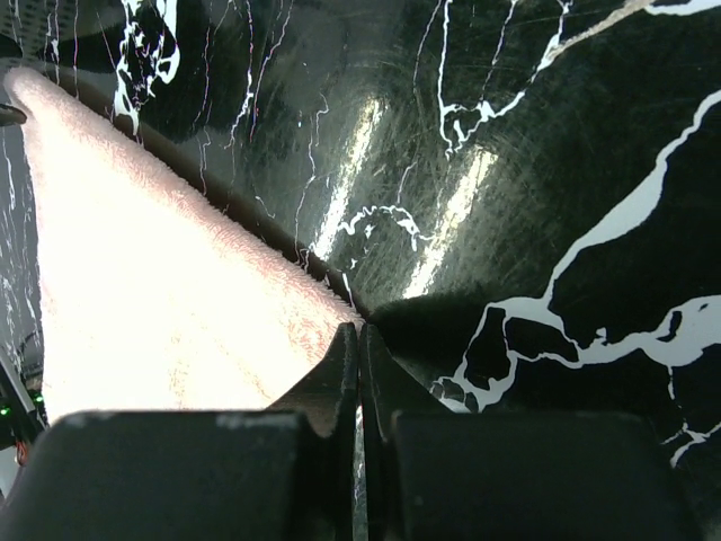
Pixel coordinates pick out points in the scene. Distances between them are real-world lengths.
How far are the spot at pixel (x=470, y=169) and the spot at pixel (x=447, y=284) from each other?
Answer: 33 mm.
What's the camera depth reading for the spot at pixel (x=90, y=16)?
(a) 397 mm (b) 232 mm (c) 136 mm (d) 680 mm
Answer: b
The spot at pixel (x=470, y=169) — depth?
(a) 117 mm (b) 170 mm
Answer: a
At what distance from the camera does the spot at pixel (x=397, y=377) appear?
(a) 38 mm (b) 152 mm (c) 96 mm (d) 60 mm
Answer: c
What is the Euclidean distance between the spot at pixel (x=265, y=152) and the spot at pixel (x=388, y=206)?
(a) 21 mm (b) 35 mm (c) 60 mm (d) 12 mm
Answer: c
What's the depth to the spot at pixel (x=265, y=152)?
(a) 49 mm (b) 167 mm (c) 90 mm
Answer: b
